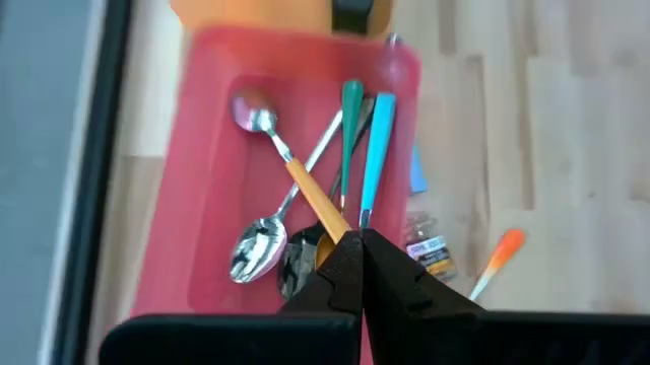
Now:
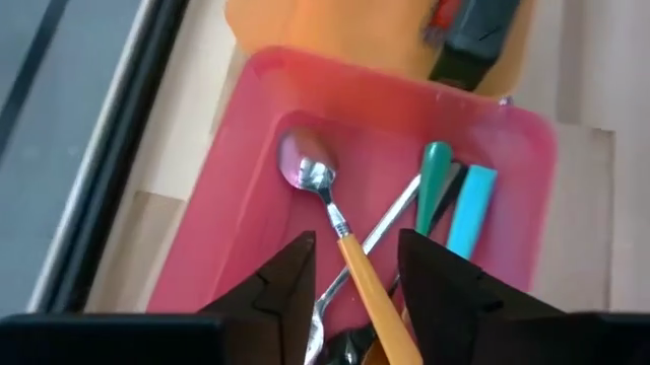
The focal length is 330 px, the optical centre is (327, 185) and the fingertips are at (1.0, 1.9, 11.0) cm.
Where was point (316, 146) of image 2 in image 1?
[259, 99]
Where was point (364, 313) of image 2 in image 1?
[313, 215]
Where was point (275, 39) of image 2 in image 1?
[216, 18]
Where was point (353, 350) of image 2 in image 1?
[310, 240]
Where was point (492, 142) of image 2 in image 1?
[388, 74]
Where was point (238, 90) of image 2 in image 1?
[191, 64]
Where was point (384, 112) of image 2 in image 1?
[306, 62]
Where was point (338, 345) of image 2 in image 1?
[298, 238]
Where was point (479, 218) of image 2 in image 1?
[387, 134]
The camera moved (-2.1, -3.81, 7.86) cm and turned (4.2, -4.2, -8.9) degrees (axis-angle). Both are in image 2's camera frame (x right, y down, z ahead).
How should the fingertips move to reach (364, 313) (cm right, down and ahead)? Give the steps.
Match in image 1: (313, 215)
Lens distortion: small
With the camera's turn undone = (313, 215) rotated by (-4.2, 4.2, 8.9) degrees = (331, 239)
Disparity in y = 239 − 313 = -74 px
Pixels from centre = 239 − 185 = 54 px
Depth = (focal length × move down − pixels from centre × move ahead) ÷ disparity = (330 × (-3.81) − 54 × 7.86) ÷ (-74) = (-1257.3 − 424.44) ÷ (-74) = -1681.74 ÷ (-74) = 22.7 cm
Right of the camera = (x − centre x) × depth ÷ focal length = (364 − 327) × 22.7 ÷ 330 = 2.5 cm
Down from the camera = (y − centre y) × depth ÷ focal length = (313 − 185) × 22.7 ÷ 330 = 8.8 cm
Offset = (right, down, depth) − fingertips = (2.5, 8.8, 22.7) − (1.0, 1.9, 11.0) = (1.5, 6.9, 11.7) cm
Between the fingers? no
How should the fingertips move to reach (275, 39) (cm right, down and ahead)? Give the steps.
Match in image 1: (216, 18)
Lens distortion: small
With the camera's turn undone = (216, 18) rotated by (-4.2, 4.2, 8.9) degrees = (269, 38)
Disparity in x = 269 − 275 = -6 px, too small to triangulate
Depth ≈ 25.6 cm
Right of the camera ≈ -4.1 cm
Down from the camera ≈ -11.5 cm
Offset = (right, down, depth) − fingertips = (-4.1, -11.5, 25.6) − (1.0, 1.9, 11.0) = (-5.1, -13.4, 14.6) cm
Between the fingers? no
